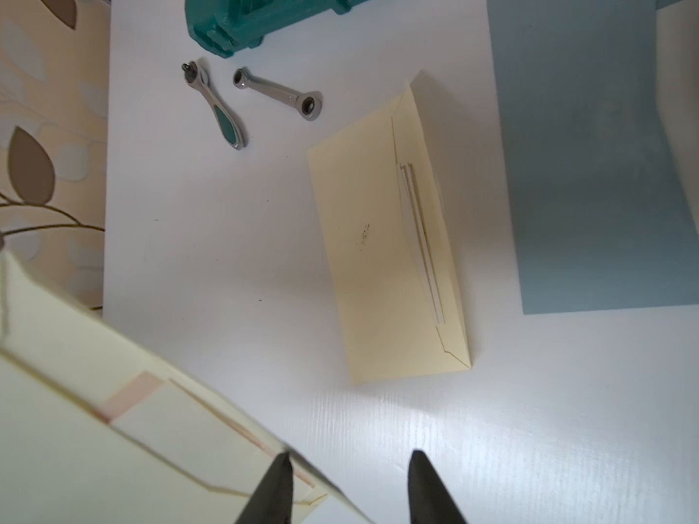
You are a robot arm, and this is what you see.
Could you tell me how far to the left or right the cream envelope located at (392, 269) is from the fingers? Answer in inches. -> 1.5 in to the right.
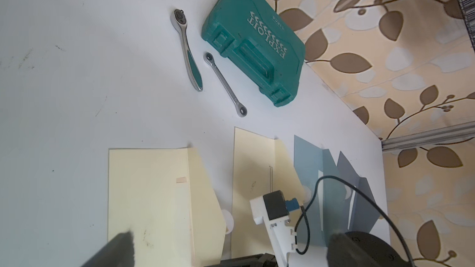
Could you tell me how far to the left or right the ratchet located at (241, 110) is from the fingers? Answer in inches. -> 0.9 in to the right.
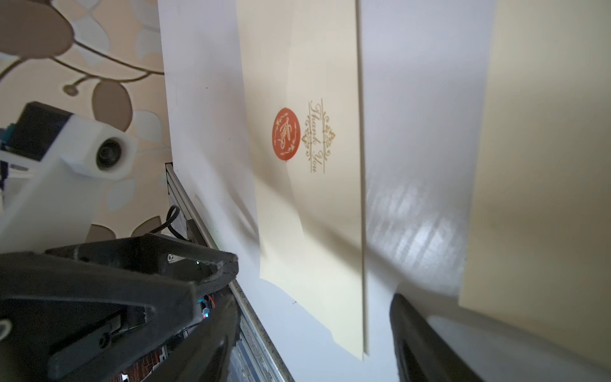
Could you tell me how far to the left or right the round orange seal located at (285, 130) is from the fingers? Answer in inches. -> 0.7 in to the left.
